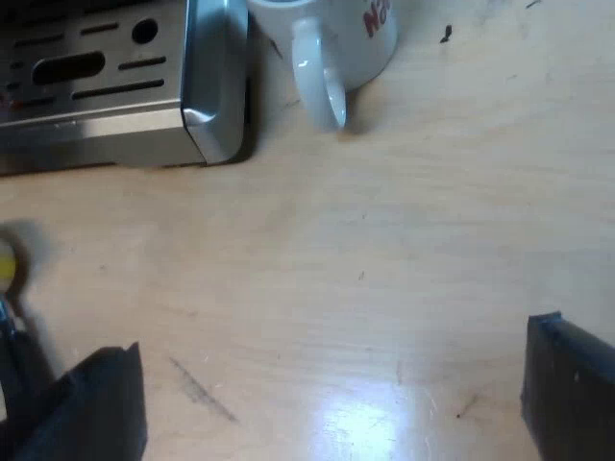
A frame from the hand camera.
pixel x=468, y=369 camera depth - 32 centimeters
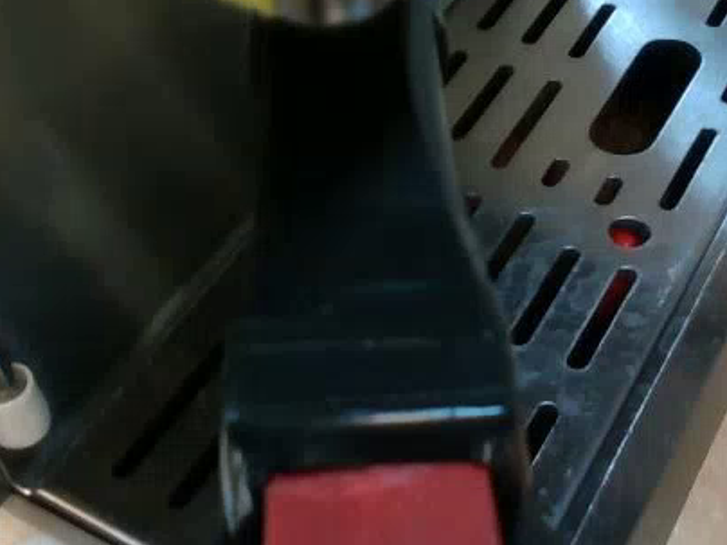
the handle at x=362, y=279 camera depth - 11 centimeters
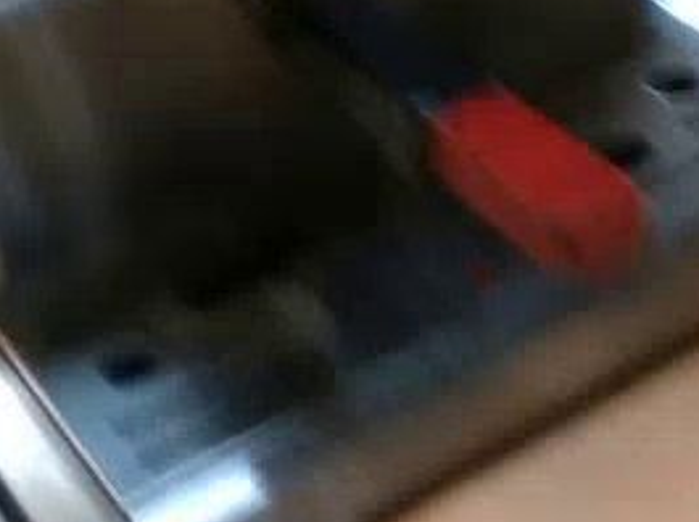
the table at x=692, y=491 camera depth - 52 centimeters
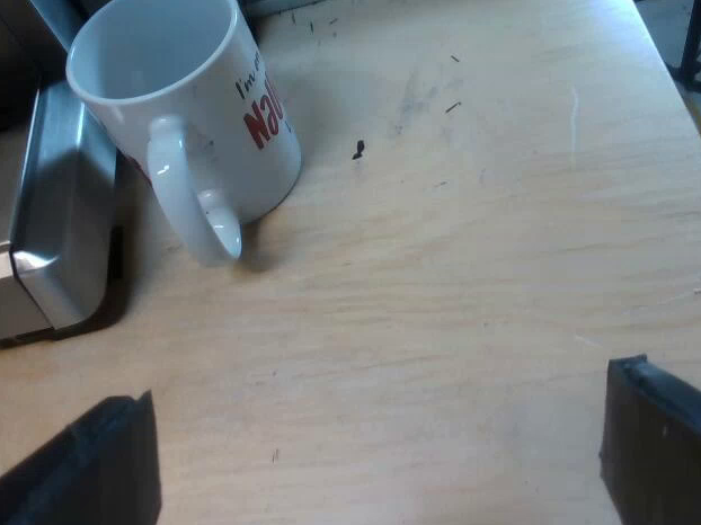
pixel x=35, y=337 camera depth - 35 centimeters
